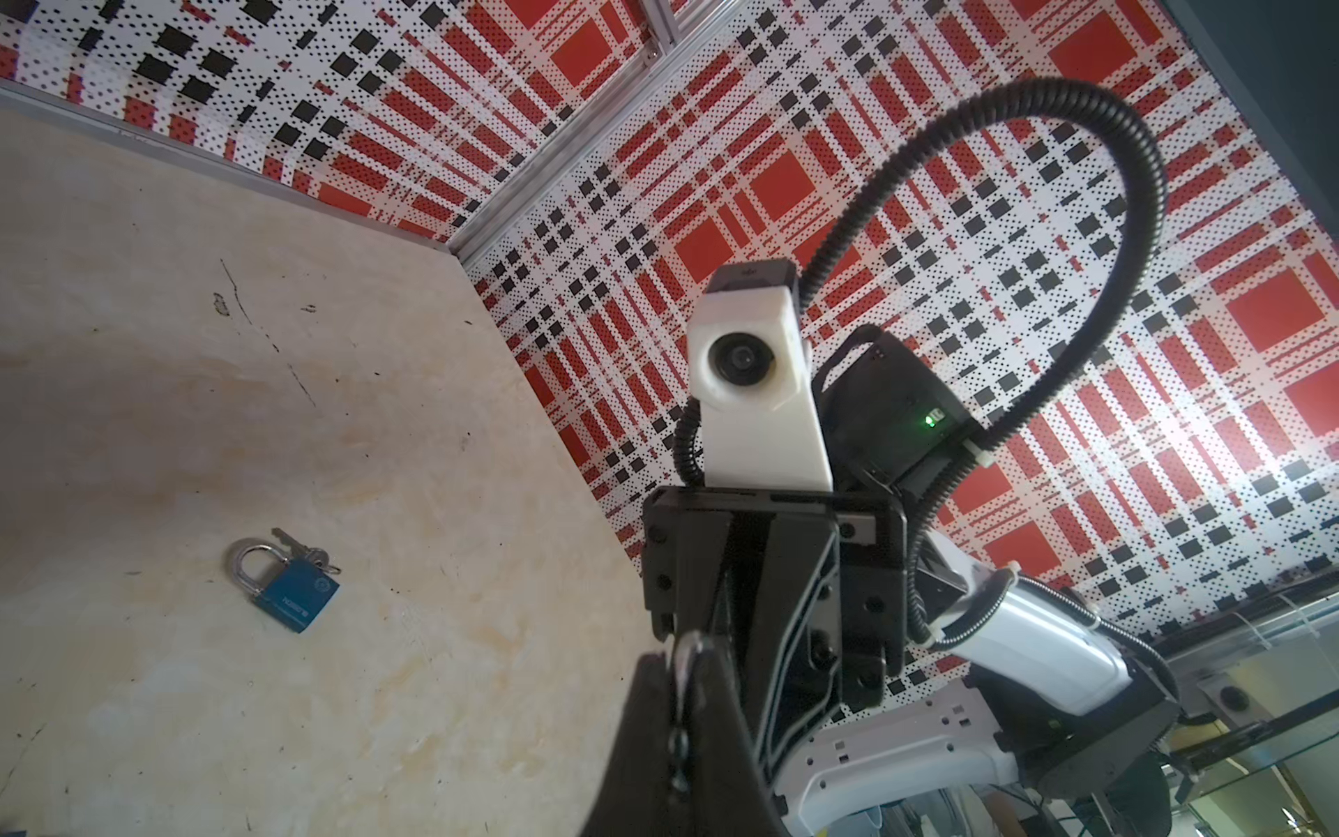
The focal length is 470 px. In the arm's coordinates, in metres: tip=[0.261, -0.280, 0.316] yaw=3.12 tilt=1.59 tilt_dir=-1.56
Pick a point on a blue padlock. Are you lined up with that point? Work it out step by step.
Blue padlock: at (300, 591)
Where the gripper would land if it went straight down: below the image
Gap right in the image ≈ -0.045 m
Gap up in the image ≈ 0.181 m
Image right, in the arm's axes = (cos(yaw), sin(yaw)) = (cos(3.12), sin(3.12)) = (-1.000, 0.022)
Image up, in the arm's axes = (-sin(yaw), cos(yaw)) = (-0.022, -1.000)
Move = gap right · image right + gap up · image up = -0.045 · (-1.000, 0.022) + 0.181 · (-0.022, -1.000) = (0.041, -0.182) m
Goal = tip + move = (0.261, -0.280) + (0.041, -0.182) = (0.302, -0.462) m
Distance to move = √(0.041² + (-0.182)²) = 0.187 m
Lined up (within 0.02 m)? 0.187 ≥ 0.02, so no
